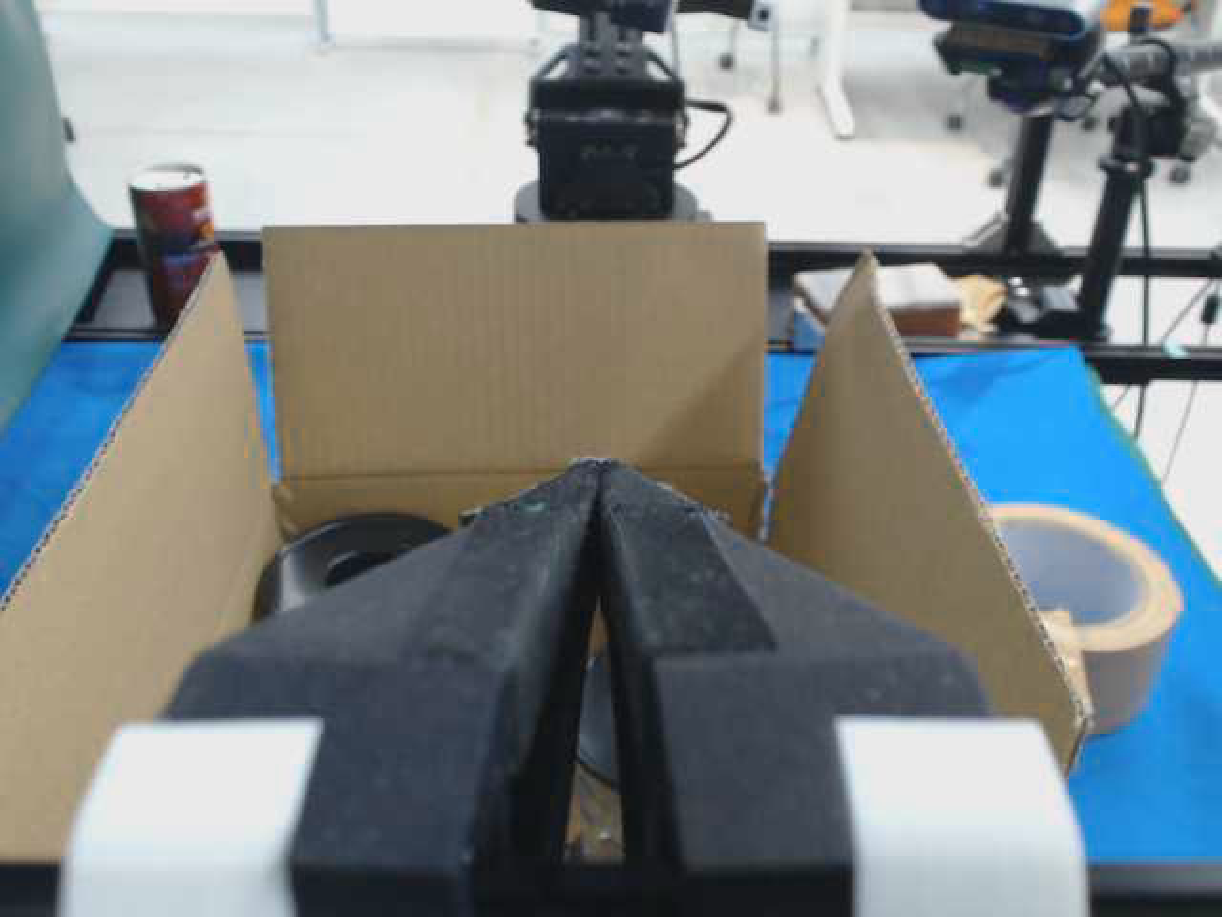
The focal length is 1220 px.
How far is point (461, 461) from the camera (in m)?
0.49
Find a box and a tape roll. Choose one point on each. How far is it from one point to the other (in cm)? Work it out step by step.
Box: pixel (451, 362), depth ≈ 47.1 cm
Tape roll: pixel (350, 545), depth ≈ 47.3 cm
Offset in the image plane ≈ 8.2 cm
Depth offset = 47.3 − 47.1 = 0.2 cm
Straight-line distance = √(offset in the image plane² + depth offset²) = √(8.2² + 0.2²) = 8.2 cm
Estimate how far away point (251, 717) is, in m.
0.07
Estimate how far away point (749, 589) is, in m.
0.10
